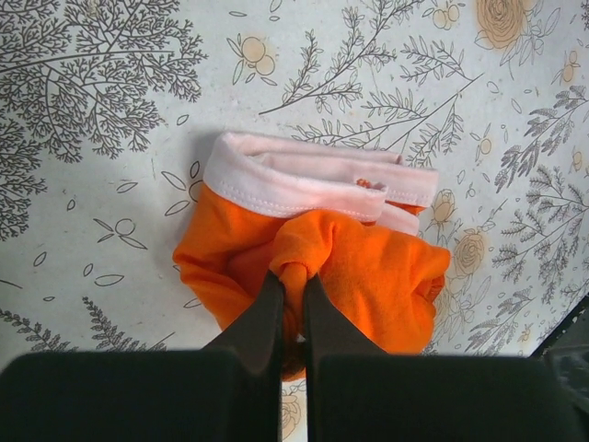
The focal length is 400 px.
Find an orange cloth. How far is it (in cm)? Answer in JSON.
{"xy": [380, 269], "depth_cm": 14.5}
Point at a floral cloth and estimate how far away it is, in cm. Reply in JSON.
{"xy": [80, 94], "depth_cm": 13.4}
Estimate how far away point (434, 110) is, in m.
0.210
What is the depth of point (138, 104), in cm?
14.3
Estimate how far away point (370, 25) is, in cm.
18.3
